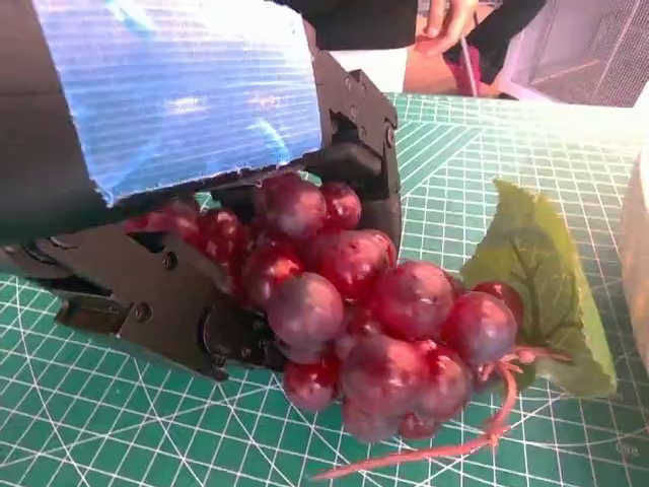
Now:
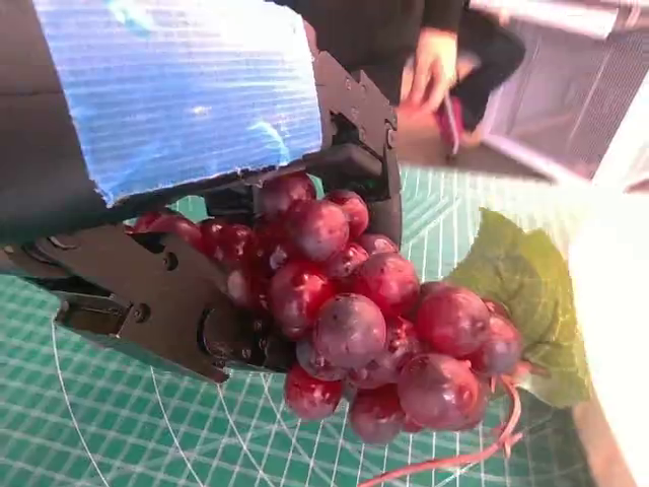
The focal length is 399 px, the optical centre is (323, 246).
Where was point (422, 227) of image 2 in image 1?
[442, 160]
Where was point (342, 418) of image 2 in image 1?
hidden
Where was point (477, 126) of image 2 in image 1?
[495, 78]
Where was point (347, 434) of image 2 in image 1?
hidden
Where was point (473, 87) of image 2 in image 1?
[491, 34]
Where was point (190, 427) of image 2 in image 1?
[164, 388]
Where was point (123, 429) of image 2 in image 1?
[85, 391]
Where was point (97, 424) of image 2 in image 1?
[56, 386]
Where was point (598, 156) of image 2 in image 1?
[627, 105]
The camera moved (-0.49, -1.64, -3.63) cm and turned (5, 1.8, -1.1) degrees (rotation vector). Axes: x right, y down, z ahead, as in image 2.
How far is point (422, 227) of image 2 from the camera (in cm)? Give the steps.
In image 1: (442, 160)
Lens distortion: small
With the camera's turn undone = (442, 160) rotated by (-5, -1.8, 1.1) degrees = (428, 199)
Parallax in y = 199 - 227 = -28 px
Pixels from centre = 199 - 246 = -47 px
Depth = (focal length * move down - pixels from centre * move ahead) / parallax = (399 * (-1.64) - (-47) * (-3.63)) / (-28) = (-654.36 - 170.61) / (-28) = -824.97 / (-28) = 29.5 cm
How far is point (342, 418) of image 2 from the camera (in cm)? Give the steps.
In image 1: hidden, so can't triangulate
Estimated depth ≈ 17.7 cm
